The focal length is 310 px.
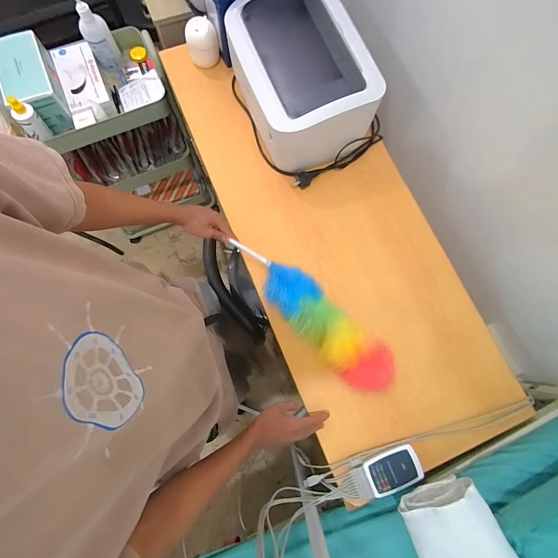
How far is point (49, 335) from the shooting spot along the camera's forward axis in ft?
0.759

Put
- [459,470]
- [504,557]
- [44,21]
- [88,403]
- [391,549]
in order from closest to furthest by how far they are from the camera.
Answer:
[88,403], [504,557], [391,549], [459,470], [44,21]

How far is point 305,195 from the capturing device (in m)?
0.748

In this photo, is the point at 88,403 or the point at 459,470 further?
the point at 459,470

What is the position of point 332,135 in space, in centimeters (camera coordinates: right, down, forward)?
(11.3, -30.4, 65.9)

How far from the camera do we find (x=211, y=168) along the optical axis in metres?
0.765

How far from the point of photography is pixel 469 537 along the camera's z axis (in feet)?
1.593

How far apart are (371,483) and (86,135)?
42.30 inches

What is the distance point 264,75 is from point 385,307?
0.544m

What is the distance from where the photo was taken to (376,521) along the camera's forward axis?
0.573m

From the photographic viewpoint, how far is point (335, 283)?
2.327ft

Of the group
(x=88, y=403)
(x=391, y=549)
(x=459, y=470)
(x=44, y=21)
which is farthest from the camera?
(x=44, y=21)

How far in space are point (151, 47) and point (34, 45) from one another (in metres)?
0.278

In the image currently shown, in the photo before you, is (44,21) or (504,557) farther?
(44,21)

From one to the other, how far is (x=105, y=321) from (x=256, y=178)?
1.791ft

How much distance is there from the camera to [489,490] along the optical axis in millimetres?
566

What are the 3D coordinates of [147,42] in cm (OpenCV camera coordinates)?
(-35.4, -63.7, 84.1)

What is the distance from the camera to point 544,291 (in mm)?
796

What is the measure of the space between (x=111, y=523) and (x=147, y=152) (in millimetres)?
1127

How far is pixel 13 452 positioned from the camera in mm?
182

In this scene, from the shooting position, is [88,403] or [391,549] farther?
[391,549]

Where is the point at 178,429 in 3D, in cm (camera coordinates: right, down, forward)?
(-11.9, 17.9, 37.1)

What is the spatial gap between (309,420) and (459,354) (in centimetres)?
34.7
